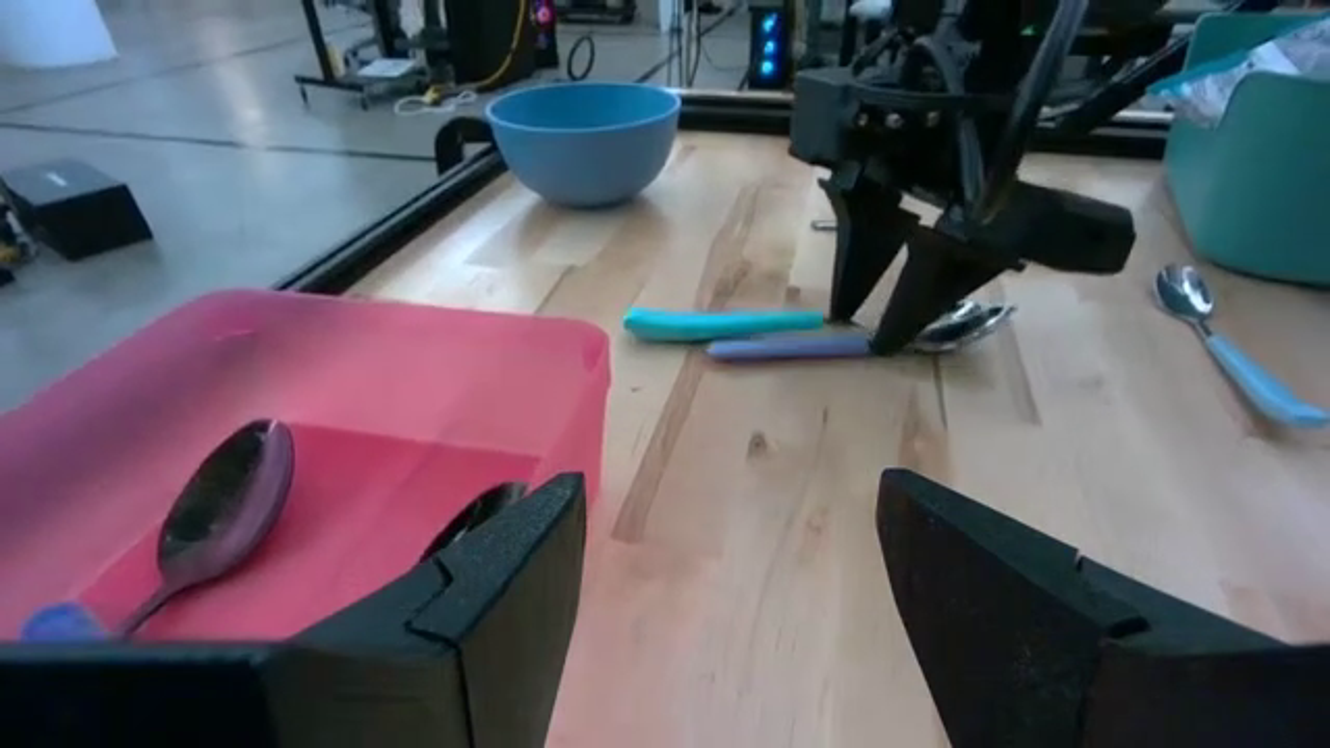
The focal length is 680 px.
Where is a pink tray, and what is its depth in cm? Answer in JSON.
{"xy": [441, 402], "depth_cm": 29.5}
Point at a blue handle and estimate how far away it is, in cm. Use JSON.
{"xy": [657, 325], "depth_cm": 36.8}
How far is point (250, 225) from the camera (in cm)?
247.1
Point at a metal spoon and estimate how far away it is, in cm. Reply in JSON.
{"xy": [1185, 298], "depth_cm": 38.9}
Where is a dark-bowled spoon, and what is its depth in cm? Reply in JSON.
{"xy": [223, 512], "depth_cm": 24.5}
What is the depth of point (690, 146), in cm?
66.0
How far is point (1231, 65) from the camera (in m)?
0.42
